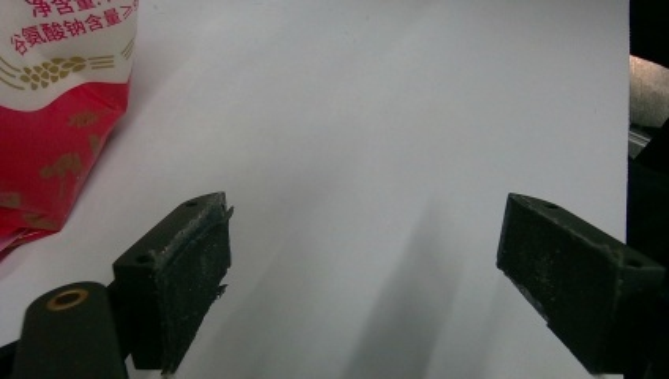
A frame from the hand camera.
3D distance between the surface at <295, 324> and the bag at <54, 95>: 10.6 cm
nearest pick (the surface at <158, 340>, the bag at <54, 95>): the surface at <158, 340>
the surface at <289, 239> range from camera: 13.2 cm
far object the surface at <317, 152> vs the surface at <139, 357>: the surface at <317, 152>
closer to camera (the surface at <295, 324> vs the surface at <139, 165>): the surface at <295, 324>
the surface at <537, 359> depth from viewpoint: 11.9 cm
